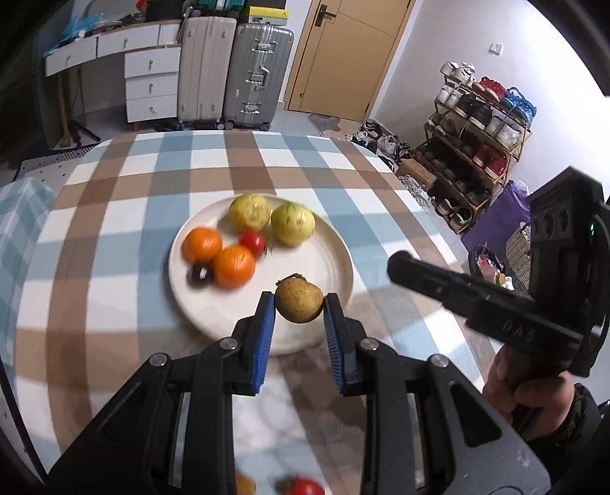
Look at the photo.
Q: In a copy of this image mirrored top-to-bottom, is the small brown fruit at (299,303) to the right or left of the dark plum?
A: Right.
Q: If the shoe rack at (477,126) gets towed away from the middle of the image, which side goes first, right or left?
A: Right.
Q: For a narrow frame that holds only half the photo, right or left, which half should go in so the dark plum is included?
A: Left.
